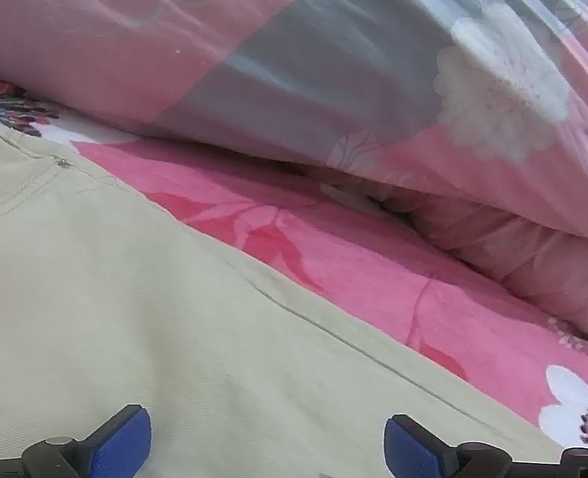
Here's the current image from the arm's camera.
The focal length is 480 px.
Q1. From the camera's point of view, is the surface at (48, 6) more than 58 cm away?
A1. nope

Q2. How far is the surface at (455, 189) to the pink flowered bedsheet @ (395, 295)? I need it in cm.
A2. ~13.1 cm

Q3. How far does the camera sit from the surface at (455, 189)? I need it in cm.
A3. ~41.9 cm

Q4. Which sits further from the lens, the surface at (360, 249) or the surface at (393, 74)?
A4. the surface at (360, 249)

Q5. Depth to the pink flowered bedsheet @ (395, 295), please. I need it in cm.
A5. ~35.0 cm

